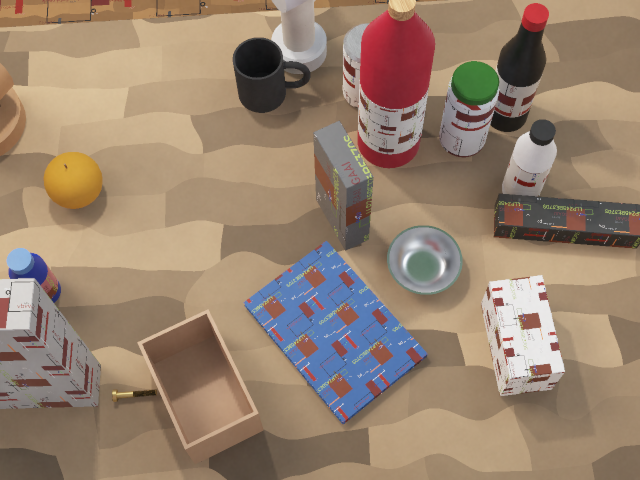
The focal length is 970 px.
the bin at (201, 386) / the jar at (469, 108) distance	0.49 metres
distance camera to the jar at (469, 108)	1.24 metres
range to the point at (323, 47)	1.39 metres
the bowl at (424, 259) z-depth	1.29 metres
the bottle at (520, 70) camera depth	1.24 metres
